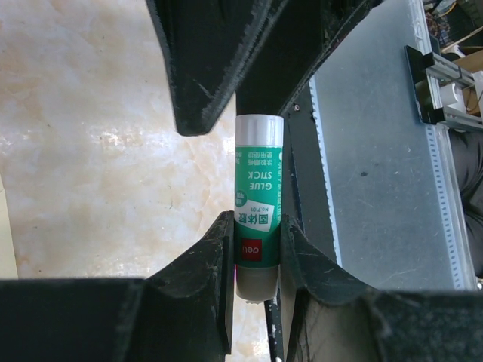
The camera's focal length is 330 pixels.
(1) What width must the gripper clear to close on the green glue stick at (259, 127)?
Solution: 1.8 cm
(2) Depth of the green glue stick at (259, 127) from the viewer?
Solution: 12.5 cm
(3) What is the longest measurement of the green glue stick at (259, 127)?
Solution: 7.3 cm
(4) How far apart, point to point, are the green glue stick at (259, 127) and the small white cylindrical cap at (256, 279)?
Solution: 5.9 cm
